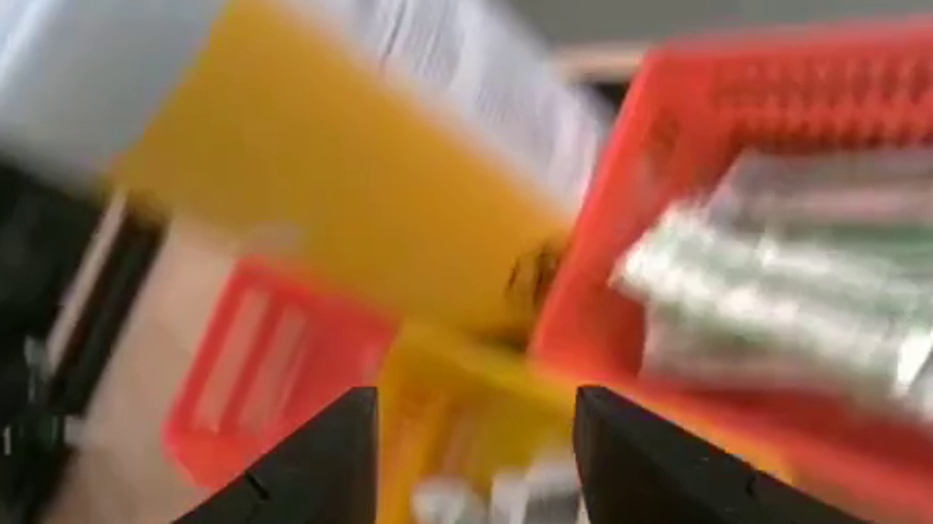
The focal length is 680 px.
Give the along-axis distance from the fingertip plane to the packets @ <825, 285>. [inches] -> 3.0 in
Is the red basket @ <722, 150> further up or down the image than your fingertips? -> up
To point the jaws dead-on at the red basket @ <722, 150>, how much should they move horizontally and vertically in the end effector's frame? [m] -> 0.095 m right, then 0.020 m up
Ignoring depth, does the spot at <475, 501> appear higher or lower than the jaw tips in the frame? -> lower
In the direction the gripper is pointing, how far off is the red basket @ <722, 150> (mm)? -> 143 mm
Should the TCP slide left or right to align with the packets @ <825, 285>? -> right
